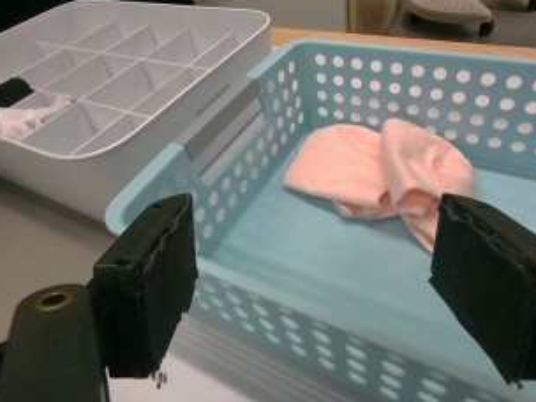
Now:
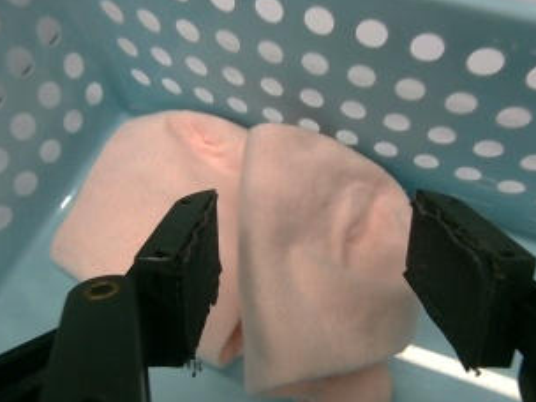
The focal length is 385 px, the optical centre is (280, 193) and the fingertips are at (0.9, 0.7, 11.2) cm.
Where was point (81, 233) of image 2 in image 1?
[299, 170]
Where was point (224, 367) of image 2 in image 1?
[372, 221]
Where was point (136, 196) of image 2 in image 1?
[327, 154]
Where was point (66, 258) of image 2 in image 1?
[292, 180]
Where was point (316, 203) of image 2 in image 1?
[418, 147]
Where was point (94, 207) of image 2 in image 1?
[305, 160]
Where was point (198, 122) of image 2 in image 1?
[353, 129]
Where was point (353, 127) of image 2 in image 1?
[433, 123]
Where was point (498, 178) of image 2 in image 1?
[512, 144]
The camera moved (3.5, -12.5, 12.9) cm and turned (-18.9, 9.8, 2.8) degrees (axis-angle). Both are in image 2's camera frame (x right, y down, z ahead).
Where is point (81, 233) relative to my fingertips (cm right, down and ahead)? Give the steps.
Match in image 1: (299, 170)
Lens distortion: small
Corrected for the turn = (299, 170) rotated by (18.9, -9.8, -2.8) degrees = (227, 35)
Parallax in y = 35 - 233 = -198 px
Pixels from centre = 35 - 193 = -158 px
Depth = (focal length * move down - pixels from centre * move ahead) / parallax = (385 * (-12.5) - (-158) * 12.9) / (-198) = (-4812.5 - (-2038.2)) / (-198) = -2774.3 / (-198) = 14.0 cm
Right of the camera = (x - centre x) * depth / focal length = (81 - 280) * 14.0 / 385 = -7.2 cm
Down from the camera = (y - centre y) * depth / focal length = (233 - 193) * 14.0 / 385 = 1.5 cm
From the fingertips = (right, down, depth) - fingertips = (-7.2, 1.5, 14.0) - (0.9, 0.7, 11.2) = (-8.1, 0.8, 2.8) cm
Between the fingers? no
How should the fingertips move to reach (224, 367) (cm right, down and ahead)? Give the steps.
Match in image 1: (372, 221)
Lens distortion: small
Corrected for the turn = (372, 221) rotated by (18.9, -9.8, -2.8) degrees = (304, 89)
Parallax in y = 89 - 367 = -278 px
Pixels from centre = 89 - 193 = -104 px
Depth = (focal length * move down - pixels from centre * move ahead) / parallax = (385 * (-12.5) - (-104) * 12.9) / (-278) = (-4812.5 - (-1341.6)) / (-278) = -3470.9 / (-278) = 12.5 cm
Right of the camera = (x - centre x) * depth / focal length = (224 - 280) * 12.5 / 385 = -1.8 cm
Down from the camera = (y - centre y) * depth / focal length = (367 - 193) * 12.5 / 385 = 5.6 cm
From the fingertips = (right, down, depth) - fingertips = (-1.8, 5.6, 12.5) - (0.9, 0.7, 11.2) = (-2.7, 4.9, 1.3) cm
Between the fingers? no
